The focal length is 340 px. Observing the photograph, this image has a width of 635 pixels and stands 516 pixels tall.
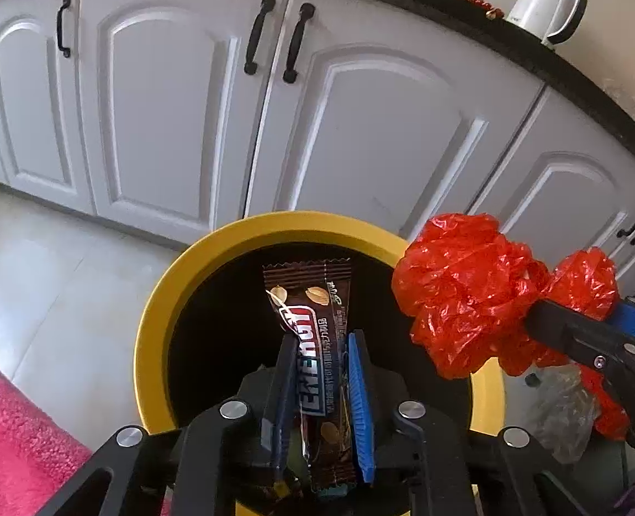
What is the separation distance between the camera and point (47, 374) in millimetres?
555

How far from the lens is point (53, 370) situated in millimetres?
567

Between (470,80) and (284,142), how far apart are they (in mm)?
310

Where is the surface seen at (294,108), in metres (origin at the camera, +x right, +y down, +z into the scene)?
(-0.037, -0.233, 0.492)

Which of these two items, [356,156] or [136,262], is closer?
[356,156]

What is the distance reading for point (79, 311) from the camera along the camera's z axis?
0.678 metres

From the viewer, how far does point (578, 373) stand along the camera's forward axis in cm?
67.7

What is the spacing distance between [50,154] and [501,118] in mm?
951

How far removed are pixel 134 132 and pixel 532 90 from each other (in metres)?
0.691

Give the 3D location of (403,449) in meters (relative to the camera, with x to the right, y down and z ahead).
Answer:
(0.020, 0.044, 0.067)

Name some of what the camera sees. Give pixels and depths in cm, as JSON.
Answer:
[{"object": "yellow bin", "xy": [154, 312], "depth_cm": 20.2}, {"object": "brown snack wrapper", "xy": [314, 323], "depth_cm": 11.5}, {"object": "white cabinets", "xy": [166, 97], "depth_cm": 49.8}, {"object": "tiled floor", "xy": [43, 278], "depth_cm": 69.0}]

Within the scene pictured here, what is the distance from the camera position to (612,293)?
105 millimetres

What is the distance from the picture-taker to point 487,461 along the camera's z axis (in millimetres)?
61

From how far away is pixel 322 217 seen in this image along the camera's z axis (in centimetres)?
30.3

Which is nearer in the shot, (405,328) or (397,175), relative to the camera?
(405,328)

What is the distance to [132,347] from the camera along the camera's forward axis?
0.673 m

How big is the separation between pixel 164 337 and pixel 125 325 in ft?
2.047

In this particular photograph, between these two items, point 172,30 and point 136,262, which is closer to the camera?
point 172,30
